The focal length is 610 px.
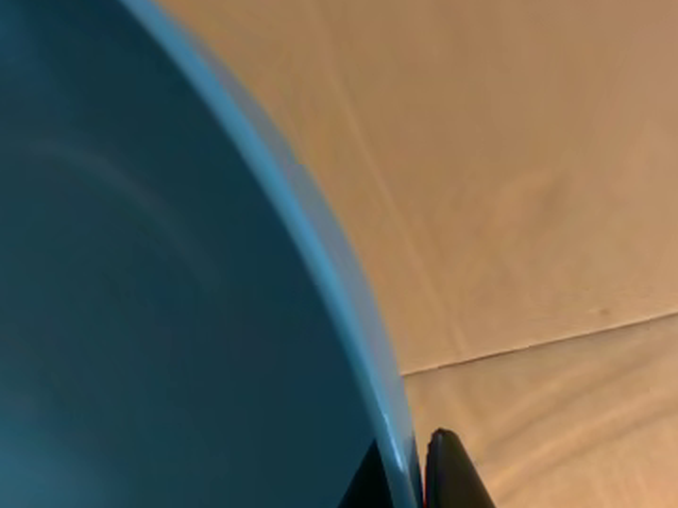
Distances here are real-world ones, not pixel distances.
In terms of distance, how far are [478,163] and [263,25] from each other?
0.15 m

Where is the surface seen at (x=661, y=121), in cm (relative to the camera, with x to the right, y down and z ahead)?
(16.2, -6.6, 29.1)

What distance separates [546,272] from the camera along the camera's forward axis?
0.34 metres

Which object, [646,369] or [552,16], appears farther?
[646,369]

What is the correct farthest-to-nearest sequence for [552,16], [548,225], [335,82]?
[335,82]
[548,225]
[552,16]

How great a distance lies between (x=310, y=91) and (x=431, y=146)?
81 mm

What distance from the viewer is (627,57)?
0.29m

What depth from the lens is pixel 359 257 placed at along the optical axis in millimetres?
394

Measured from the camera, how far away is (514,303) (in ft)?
1.18

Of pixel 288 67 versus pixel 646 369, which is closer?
pixel 646 369

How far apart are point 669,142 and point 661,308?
9.2 cm

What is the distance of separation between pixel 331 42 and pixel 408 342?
0.630 ft

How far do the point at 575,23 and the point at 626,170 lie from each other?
0.260ft

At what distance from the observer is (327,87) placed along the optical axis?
36.6 cm

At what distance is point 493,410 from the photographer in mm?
393

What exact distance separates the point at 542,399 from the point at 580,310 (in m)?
0.07

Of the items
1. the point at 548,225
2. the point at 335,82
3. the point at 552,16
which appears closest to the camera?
the point at 552,16

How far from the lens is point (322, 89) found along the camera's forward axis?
1.207 ft

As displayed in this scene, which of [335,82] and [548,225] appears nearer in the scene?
[548,225]

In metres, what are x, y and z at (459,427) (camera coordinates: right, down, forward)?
(0.082, 0.118, 0.408)

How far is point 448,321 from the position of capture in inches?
15.06

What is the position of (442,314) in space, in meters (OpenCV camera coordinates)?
(0.066, 0.038, 0.382)

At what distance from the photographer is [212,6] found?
37.9 centimetres
